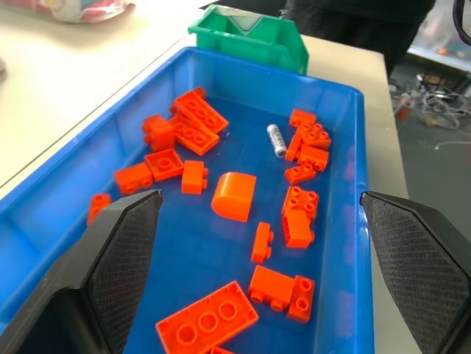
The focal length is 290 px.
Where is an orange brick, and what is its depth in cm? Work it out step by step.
Position in the image: (299, 309)
Endpoints: (297, 320), (307, 278)
Size in pixels = √((307 − 297)² + (320 − 278)²) = 43 px
True size ≈ 2.9 cm
Distance from the camera = focal length × true size ÷ size in pixels = 290 × 2.9 ÷ 43 = 19.6 cm
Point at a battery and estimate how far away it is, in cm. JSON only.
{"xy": [275, 136], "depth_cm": 31.9}
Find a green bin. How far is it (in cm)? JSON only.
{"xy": [260, 46], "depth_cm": 35.9}
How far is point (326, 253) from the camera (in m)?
0.23
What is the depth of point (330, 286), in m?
0.20
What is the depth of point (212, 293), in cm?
19.0
